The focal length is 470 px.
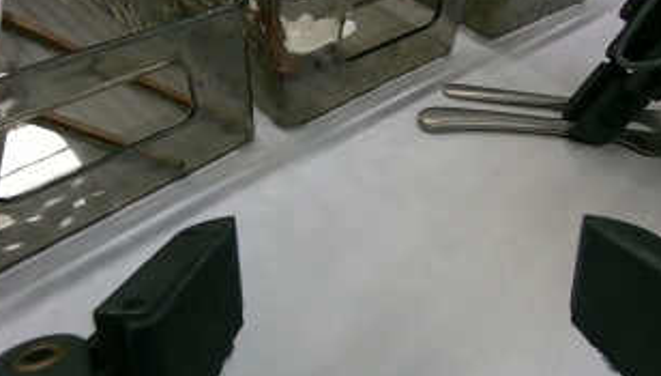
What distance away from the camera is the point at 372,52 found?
265 millimetres

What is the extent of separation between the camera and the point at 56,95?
0.549ft

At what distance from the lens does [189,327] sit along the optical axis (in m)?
0.074

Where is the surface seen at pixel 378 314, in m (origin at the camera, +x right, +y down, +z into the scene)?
(0.020, 0.052, 0.187)

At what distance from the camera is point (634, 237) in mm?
80

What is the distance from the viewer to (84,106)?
0.262 metres

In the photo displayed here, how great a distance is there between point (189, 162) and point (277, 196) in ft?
0.145

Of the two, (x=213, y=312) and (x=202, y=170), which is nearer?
(x=213, y=312)

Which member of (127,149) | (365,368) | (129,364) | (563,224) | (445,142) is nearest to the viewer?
(129,364)

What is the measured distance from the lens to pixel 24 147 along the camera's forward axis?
236 mm

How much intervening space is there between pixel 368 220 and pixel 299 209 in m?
0.033

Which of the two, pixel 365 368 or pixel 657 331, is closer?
pixel 657 331

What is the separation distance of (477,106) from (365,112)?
7.3cm

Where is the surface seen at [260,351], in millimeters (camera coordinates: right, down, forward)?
(-26, 61, 175)

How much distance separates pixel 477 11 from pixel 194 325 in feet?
1.069

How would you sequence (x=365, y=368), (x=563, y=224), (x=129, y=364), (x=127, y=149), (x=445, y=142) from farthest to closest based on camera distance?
(x=445, y=142), (x=563, y=224), (x=127, y=149), (x=365, y=368), (x=129, y=364)

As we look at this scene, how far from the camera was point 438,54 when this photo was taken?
317 mm

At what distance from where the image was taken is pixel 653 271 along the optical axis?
0.233 feet

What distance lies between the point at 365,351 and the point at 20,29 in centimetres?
28.9

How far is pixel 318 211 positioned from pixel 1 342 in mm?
130

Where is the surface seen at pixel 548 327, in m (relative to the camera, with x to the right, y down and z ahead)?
(0.091, 0.059, 0.185)

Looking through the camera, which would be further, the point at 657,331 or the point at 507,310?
the point at 507,310

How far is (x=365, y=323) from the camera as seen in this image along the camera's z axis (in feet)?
0.604
